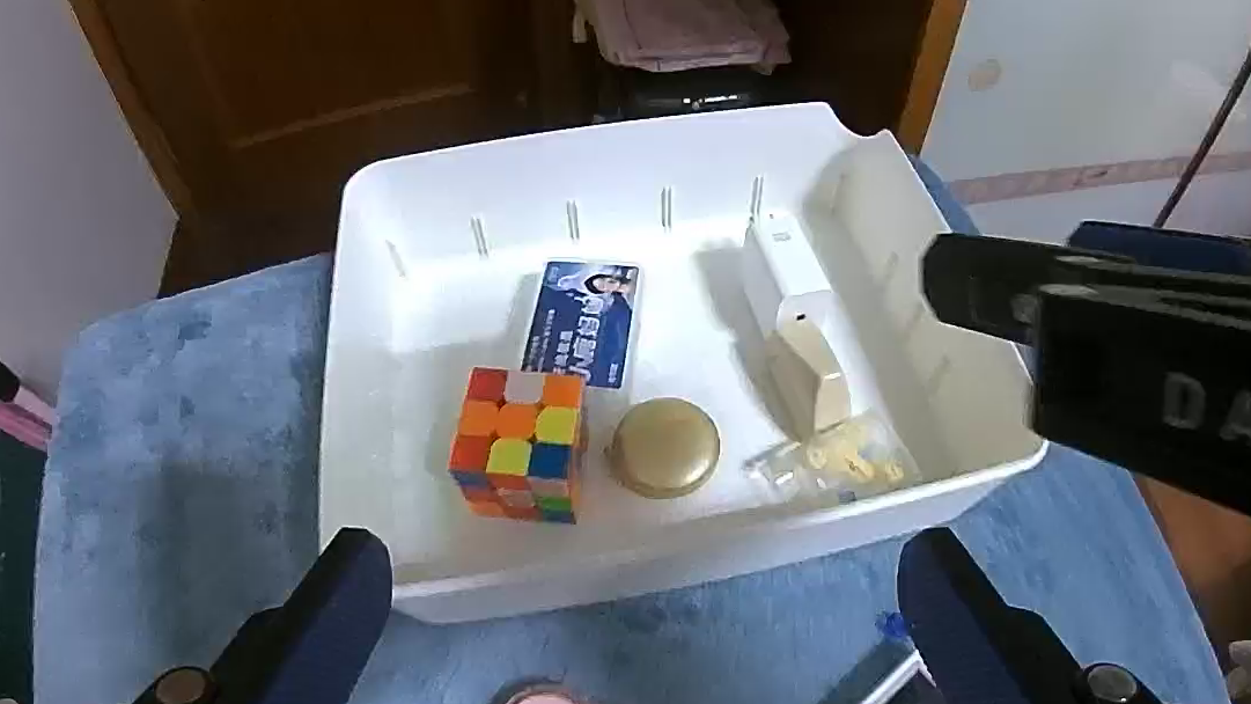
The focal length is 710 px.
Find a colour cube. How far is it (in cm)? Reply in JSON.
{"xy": [516, 456], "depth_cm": 29.6}
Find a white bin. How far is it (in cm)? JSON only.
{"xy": [446, 236], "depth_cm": 40.8}
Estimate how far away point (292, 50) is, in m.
1.099
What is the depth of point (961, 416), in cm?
33.3
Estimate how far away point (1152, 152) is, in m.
0.942
